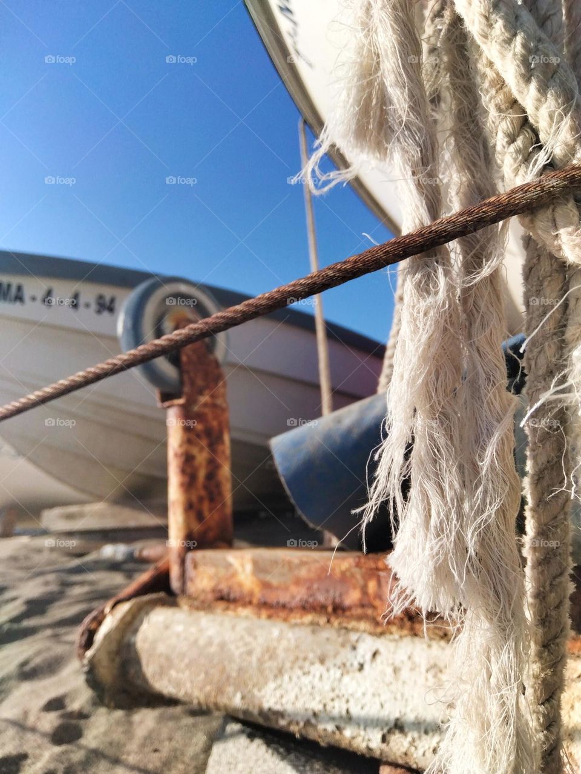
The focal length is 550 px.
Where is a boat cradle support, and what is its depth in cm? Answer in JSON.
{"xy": [196, 461], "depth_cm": 67.9}
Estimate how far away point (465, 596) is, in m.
0.289
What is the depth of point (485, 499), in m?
0.291
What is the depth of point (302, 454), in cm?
55.4
